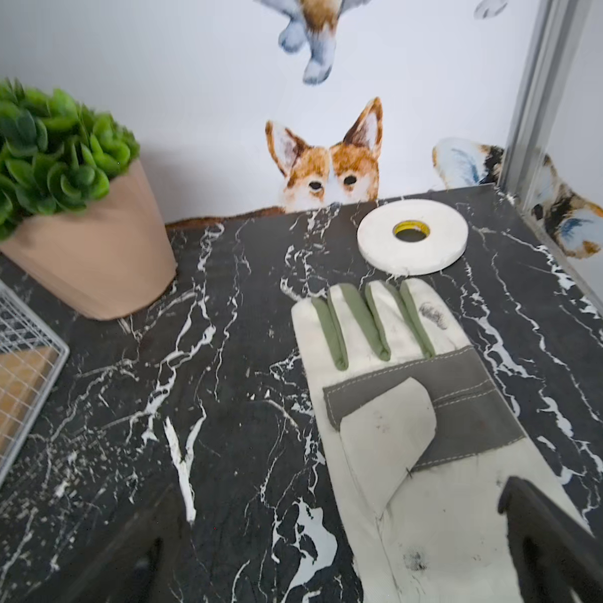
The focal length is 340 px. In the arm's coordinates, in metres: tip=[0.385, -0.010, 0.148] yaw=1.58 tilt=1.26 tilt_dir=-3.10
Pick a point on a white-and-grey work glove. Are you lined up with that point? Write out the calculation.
White-and-grey work glove: at (426, 444)
Where the gripper would land if lowered straight down: (370, 584)
Gap right in the picture ≈ 0.041 m
Gap up in the picture ≈ 0.070 m
Picture right, in the arm's axes = (cos(yaw), sin(yaw)) = (cos(1.58), sin(1.58)) = (-0.009, 1.000)
Picture up, in the arm's axes = (-sin(yaw), cos(yaw)) = (-1.000, -0.009)
Move = gap right × picture right + gap up × picture up = 0.041 × (-0.009, 1.000) + 0.070 × (-1.000, -0.009) = (-0.070, 0.040) m
Goal = tip + move = (0.385, -0.010) + (-0.070, 0.040) = (0.315, 0.030) m
Distance to move = √((-0.070)² + 0.040²) = 0.081 m
Lined up (within 0.02 m)? 0.081 ≥ 0.02, so no
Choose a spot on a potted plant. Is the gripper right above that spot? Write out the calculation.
Potted plant: at (27, 174)
Where the gripper would land if lowered straight down: (370, 584)
Gap right in the picture ≈ -0.215 m
Gap up in the picture ≈ 0.188 m
Picture right, in the arm's axes = (cos(yaw), sin(yaw)) = (cos(1.58), sin(1.58)) = (-0.009, 1.000)
Picture up, in the arm's axes = (-sin(yaw), cos(yaw)) = (-1.000, -0.009)
Move = gap right × picture right + gap up × picture up = -0.215 × (-0.009, 1.000) + 0.188 × (-1.000, -0.009) = (-0.186, -0.217) m
Goal = tip + move = (0.385, -0.010) + (-0.186, -0.217) = (0.199, -0.227) m
Distance to move = √((-0.186)² + (-0.217)²) = 0.286 m
Lined up (within 0.02 m)? 0.286 ≥ 0.02, so no
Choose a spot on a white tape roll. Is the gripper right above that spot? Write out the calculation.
White tape roll: at (409, 216)
Where the gripper would land if lowered straight down: (370, 584)
Gap right in the picture ≈ 0.063 m
Gap up in the picture ≈ 0.323 m
Picture right, in the arm's axes = (cos(yaw), sin(yaw)) = (cos(1.58), sin(1.58)) = (-0.009, 1.000)
Picture up, in the arm's axes = (-sin(yaw), cos(yaw)) = (-1.000, -0.009)
Move = gap right × picture right + gap up × picture up = 0.063 × (-0.009, 1.000) + 0.323 × (-1.000, -0.009) = (-0.324, 0.060) m
Goal = tip + move = (0.385, -0.010) + (-0.324, 0.060) = (0.061, 0.050) m
Distance to move = √((-0.324)² + 0.060²) = 0.330 m
Lined up (within 0.02 m)? 0.330 ≥ 0.02, so no
